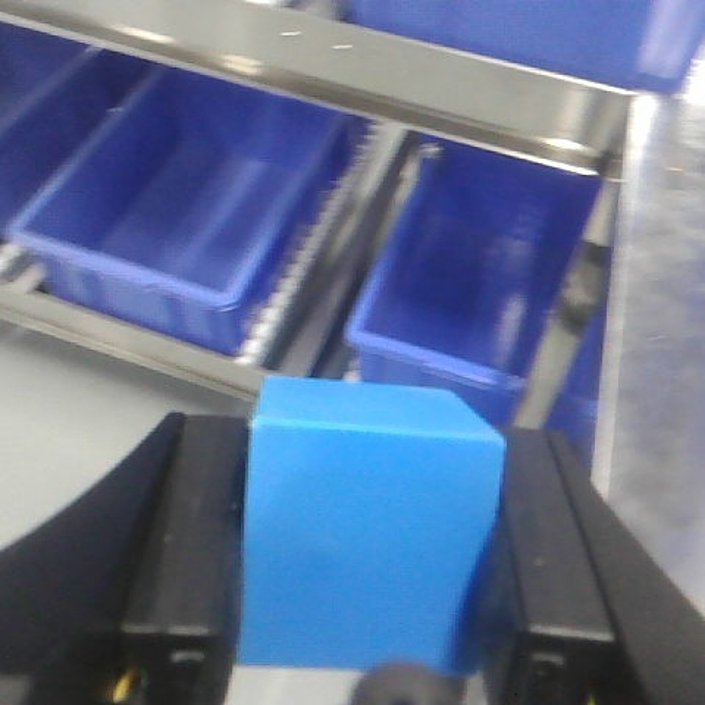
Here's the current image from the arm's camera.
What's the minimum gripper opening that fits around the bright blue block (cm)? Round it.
3 centimetres.
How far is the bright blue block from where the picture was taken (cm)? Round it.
10 centimetres.
